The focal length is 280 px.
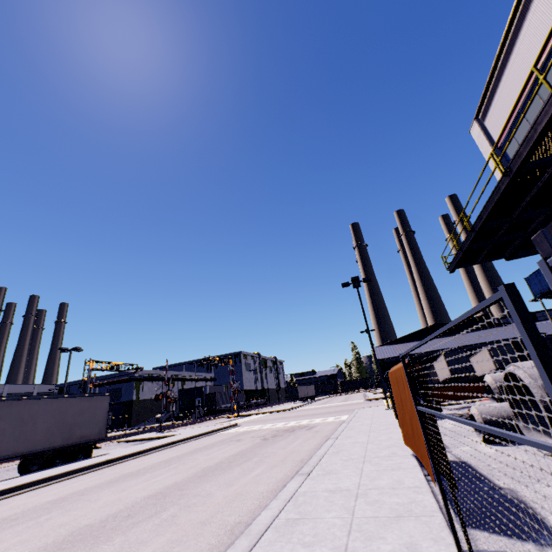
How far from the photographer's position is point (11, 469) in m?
17.3

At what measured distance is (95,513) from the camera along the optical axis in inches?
276

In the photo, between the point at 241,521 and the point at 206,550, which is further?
the point at 241,521

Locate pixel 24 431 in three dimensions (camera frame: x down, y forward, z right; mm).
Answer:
(7988, 14368, -12923)

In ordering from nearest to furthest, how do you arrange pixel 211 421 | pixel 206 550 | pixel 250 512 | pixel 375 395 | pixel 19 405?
pixel 206 550 < pixel 250 512 < pixel 19 405 < pixel 211 421 < pixel 375 395

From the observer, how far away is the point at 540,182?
1018 centimetres

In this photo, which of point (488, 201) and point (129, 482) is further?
point (488, 201)

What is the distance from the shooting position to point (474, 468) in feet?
19.9

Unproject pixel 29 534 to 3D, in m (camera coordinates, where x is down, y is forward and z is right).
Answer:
(5.72, 6.20, -5.47)

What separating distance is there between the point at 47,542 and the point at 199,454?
8.64 metres

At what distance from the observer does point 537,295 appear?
12.6m

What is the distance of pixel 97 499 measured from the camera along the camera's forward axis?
8228 millimetres

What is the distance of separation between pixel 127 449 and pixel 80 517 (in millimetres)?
12489

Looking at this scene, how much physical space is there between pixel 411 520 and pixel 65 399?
19.5 m

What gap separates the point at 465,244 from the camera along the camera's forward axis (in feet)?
46.1

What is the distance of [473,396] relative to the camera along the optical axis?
18.9m

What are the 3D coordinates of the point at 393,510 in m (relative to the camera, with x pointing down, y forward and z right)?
(3.59, 4.28, 1.80)

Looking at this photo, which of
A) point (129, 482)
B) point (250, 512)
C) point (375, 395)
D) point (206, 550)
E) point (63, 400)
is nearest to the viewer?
point (206, 550)

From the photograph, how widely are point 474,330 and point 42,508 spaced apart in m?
57.9

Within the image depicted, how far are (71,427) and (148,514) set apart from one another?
14032 millimetres

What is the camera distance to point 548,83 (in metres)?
6.78

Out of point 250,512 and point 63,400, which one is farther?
point 63,400

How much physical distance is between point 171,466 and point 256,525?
9.28 meters
